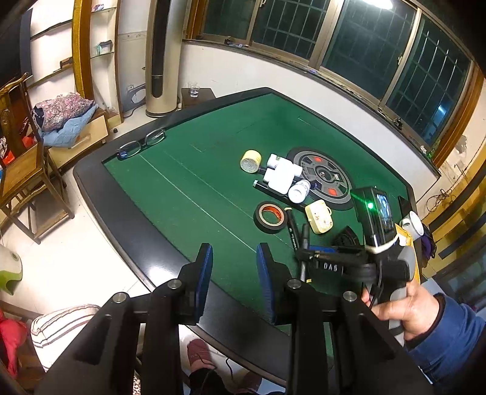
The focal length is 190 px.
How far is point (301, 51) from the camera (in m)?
1.102
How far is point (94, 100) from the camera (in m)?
1.154
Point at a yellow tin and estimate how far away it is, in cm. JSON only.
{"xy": [318, 216], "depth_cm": 32.6}
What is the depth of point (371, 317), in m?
0.060
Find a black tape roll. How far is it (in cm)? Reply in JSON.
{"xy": [270, 216], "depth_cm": 34.2}
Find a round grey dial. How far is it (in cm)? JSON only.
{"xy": [322, 178], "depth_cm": 44.7}
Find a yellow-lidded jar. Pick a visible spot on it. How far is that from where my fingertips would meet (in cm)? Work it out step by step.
Where the fingertips would meet: at (233, 249), depth ≈ 13.1 cm
Yellow-lidded jar: at (251, 161), depth ≈ 38.0 cm
Forward = object depth − fingertip depth = 38.0 − 13.1 = 24.9 cm
Right of the fingertips ≈ 3.5 cm
Down from the fingertips ≈ -11.5 cm
Distance = √(forward² + right² + down²) = √(24.9² + 3.5² + (-11.5)²) = 27.6 cm
